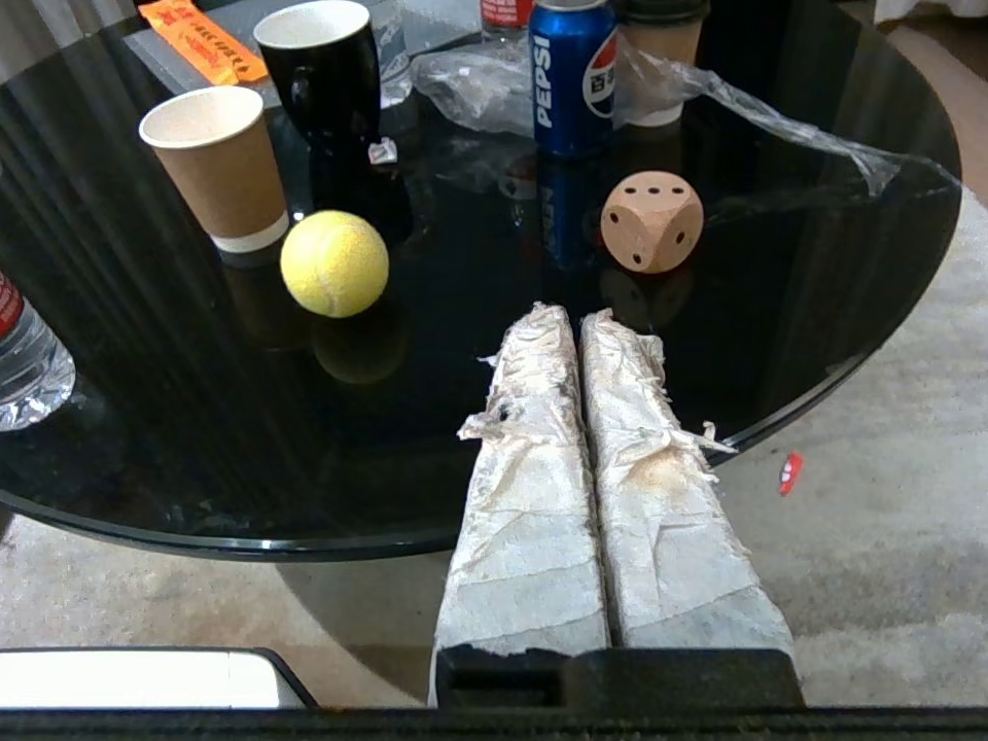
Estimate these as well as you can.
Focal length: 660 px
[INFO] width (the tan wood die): 7 cm
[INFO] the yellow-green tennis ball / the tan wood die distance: 20 cm
